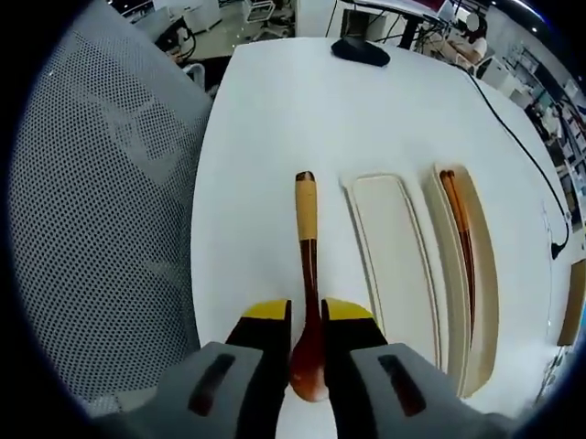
- How far away does the surface at (229,245) sit from the point where this was shot in cm?
- approximately 13.6cm
- How far away does the surface at (310,300) sit from the point where this was shot in cm?
- approximately 12.0cm
- Need depth of the surface at (442,308) from the camera. Give it in cm.
- approximately 11.6cm
- What's farther from the viewpoint: the surface at (436,294) or the surface at (361,68)?
- the surface at (361,68)
